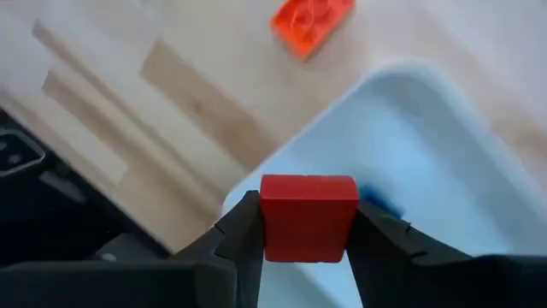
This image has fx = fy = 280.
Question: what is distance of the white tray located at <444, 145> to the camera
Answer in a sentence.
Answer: The camera is separated from the white tray located at <444, 145> by 0.202 m.

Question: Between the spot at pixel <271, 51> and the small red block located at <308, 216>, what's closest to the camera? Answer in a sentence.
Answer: Measured from the camera, the closer of the spot at pixel <271, 51> and the small red block located at <308, 216> is the small red block located at <308, 216>.

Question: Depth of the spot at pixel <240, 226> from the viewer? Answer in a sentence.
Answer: The spot at pixel <240, 226> is at a depth of 0.075 m.

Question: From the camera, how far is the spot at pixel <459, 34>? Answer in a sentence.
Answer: The image puts the spot at pixel <459, 34> at a depth of 0.176 m.

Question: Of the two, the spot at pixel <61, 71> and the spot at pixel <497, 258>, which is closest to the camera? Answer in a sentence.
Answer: Measured from the camera, the closer of the spot at pixel <61, 71> and the spot at pixel <497, 258> is the spot at pixel <497, 258>.

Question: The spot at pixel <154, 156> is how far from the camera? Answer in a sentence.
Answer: The range from the camera to the spot at pixel <154, 156> is 0.269 m.

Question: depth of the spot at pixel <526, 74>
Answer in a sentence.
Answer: The spot at pixel <526, 74> appears at a camera distance of 0.176 m.

